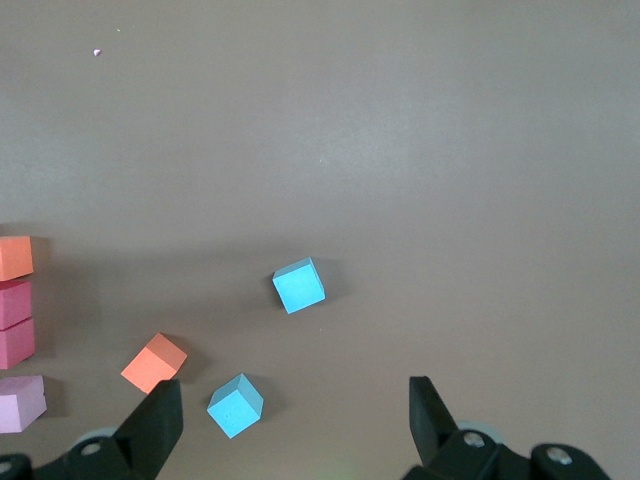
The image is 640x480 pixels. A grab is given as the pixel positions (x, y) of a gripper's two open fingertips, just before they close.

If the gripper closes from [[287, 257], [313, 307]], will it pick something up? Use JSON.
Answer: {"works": true}

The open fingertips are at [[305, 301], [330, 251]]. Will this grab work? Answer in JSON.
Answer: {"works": false, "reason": "finger_hits_object"}

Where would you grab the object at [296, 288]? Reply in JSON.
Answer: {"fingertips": [[275, 293], [324, 272]]}

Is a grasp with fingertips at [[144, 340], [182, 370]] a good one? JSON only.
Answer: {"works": true}

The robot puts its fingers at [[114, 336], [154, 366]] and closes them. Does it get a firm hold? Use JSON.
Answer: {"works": false, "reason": "finger_hits_object"}

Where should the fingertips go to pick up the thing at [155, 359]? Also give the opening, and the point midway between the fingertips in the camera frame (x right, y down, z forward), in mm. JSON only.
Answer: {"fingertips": [[137, 348], [162, 376]], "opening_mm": 61, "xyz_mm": [-273, 192, 610]}

